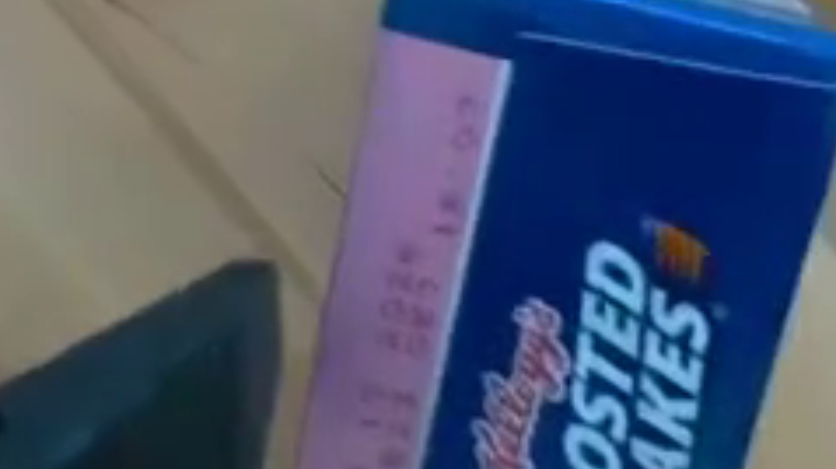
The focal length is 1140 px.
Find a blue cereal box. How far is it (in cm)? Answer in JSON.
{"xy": [613, 82], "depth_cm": 9.8}
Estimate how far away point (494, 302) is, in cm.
10.3
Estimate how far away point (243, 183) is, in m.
0.237
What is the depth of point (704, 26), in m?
0.097
